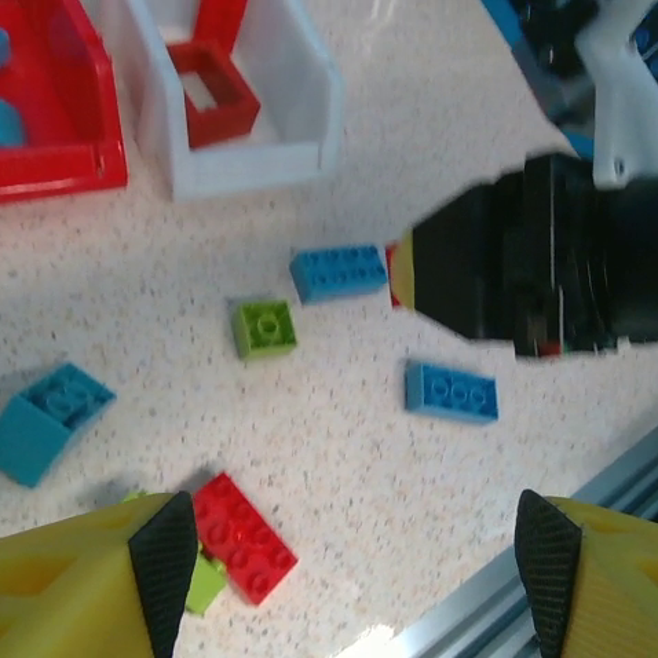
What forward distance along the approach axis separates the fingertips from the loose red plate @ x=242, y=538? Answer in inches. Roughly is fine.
5 inches
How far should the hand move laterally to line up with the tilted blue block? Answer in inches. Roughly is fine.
Left: 6 inches
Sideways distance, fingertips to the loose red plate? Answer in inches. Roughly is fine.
Left: 2 inches
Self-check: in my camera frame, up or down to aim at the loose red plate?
Down
